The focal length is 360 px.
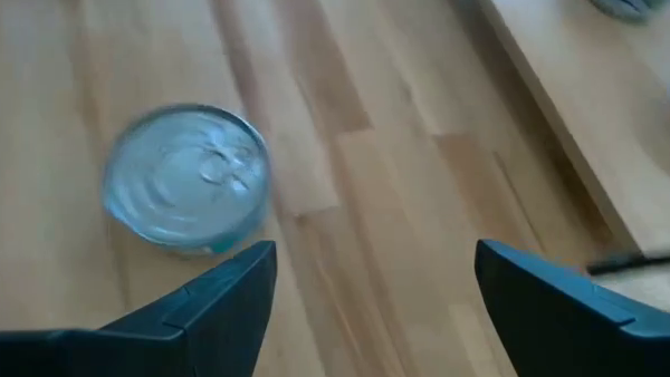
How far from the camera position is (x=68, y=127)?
0.232m

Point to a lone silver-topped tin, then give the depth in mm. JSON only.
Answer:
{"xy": [184, 174], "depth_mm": 204}

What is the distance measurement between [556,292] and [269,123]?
21.8 cm

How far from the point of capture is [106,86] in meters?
0.247

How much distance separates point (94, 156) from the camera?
8.99 inches

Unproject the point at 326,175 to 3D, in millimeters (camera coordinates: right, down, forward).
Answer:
(-5, -9, 251)

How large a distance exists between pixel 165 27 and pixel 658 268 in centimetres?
41.3

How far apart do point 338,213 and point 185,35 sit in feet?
0.578

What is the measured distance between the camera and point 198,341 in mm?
61

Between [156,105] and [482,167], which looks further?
[482,167]

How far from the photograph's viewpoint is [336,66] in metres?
0.287

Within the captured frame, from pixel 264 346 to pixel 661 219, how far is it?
268 millimetres

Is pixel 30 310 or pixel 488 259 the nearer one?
pixel 488 259

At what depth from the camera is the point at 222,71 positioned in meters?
0.267

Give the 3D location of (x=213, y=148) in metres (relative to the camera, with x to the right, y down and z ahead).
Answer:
(-0.070, -0.023, 0.212)

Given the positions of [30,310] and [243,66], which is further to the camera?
[243,66]

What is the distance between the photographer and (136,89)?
25.0cm

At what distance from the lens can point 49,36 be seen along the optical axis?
0.253 metres
